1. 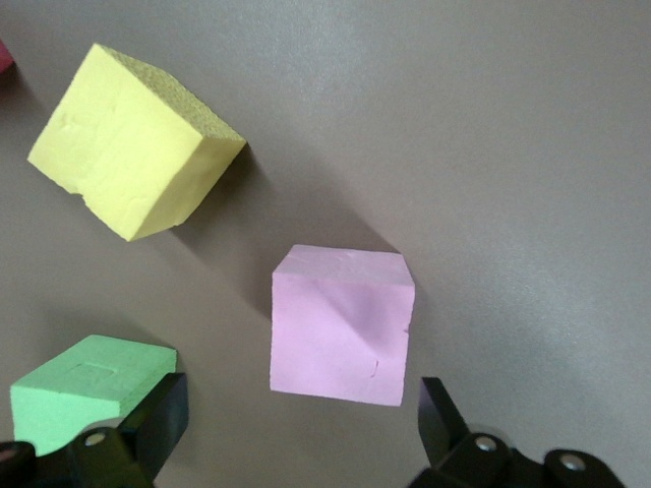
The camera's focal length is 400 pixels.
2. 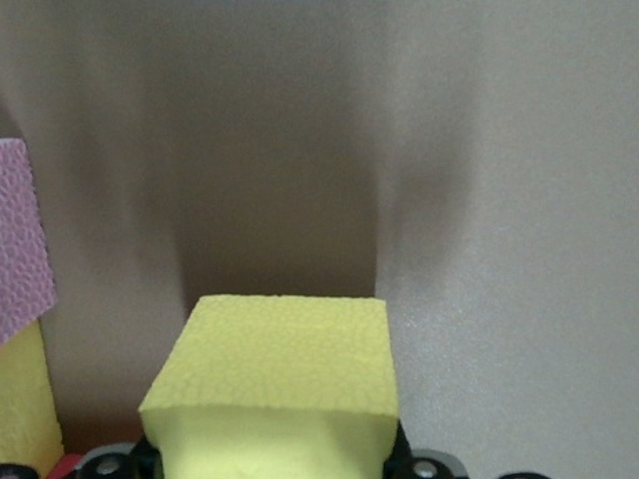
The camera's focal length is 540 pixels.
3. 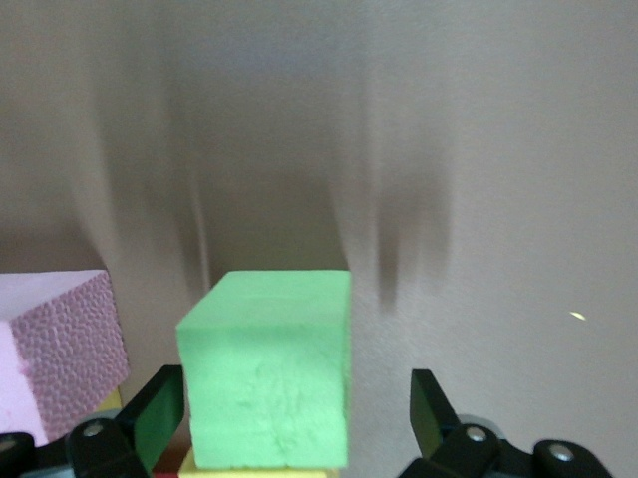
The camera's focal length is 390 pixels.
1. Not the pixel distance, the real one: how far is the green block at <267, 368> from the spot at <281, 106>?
approx. 11.0 centimeters
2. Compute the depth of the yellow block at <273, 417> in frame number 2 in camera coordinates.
approx. 11.8 centimeters
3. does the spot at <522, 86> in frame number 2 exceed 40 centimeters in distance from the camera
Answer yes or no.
no
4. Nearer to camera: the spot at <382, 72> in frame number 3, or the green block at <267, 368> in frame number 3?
the green block at <267, 368> in frame number 3
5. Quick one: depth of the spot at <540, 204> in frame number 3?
approx. 17.3 centimeters
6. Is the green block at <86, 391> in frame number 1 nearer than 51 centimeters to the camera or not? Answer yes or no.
yes
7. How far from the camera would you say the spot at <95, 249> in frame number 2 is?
approx. 18.7 centimeters
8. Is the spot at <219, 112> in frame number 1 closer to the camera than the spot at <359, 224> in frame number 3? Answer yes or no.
no
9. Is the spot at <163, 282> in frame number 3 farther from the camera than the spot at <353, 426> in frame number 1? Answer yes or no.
no
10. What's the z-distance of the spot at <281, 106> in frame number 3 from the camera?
approx. 16.9 centimeters
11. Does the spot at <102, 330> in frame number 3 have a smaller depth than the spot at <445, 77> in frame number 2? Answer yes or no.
no
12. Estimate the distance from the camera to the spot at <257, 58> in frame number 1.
approx. 21.1 centimeters
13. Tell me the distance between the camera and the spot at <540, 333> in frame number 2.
approx. 18.6 centimeters
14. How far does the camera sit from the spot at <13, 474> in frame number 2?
approx. 10.9 centimeters
